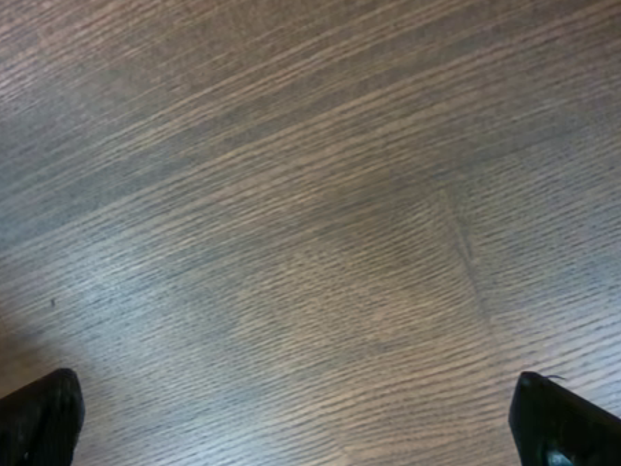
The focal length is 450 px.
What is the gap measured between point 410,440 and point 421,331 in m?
0.049

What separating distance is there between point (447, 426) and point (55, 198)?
7.47 inches

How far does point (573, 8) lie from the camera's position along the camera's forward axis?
160 mm

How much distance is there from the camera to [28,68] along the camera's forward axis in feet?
0.560

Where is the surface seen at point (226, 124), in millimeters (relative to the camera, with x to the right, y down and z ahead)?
(-33, -42, 172)

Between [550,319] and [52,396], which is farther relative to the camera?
[550,319]

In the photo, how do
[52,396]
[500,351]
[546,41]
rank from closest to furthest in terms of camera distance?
[52,396]
[546,41]
[500,351]

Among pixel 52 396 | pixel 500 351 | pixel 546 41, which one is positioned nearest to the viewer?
pixel 52 396

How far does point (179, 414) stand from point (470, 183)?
15.6 centimetres

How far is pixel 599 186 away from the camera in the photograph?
171mm

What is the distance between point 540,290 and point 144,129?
16.9 centimetres

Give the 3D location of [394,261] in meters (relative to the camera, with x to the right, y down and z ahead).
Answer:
(0.033, 0.011, 0.179)

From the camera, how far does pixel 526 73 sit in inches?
6.49

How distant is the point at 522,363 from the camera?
184 millimetres

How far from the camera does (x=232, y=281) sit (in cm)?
18.3

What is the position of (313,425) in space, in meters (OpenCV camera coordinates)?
(0.001, 0.083, 0.193)

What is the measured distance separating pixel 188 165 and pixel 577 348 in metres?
0.173

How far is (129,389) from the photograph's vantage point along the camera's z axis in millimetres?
193

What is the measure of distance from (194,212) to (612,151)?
0.530ft

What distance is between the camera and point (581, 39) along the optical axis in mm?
162

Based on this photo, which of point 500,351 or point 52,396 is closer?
point 52,396

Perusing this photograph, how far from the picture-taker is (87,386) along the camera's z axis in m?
0.194

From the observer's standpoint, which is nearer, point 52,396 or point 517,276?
point 52,396
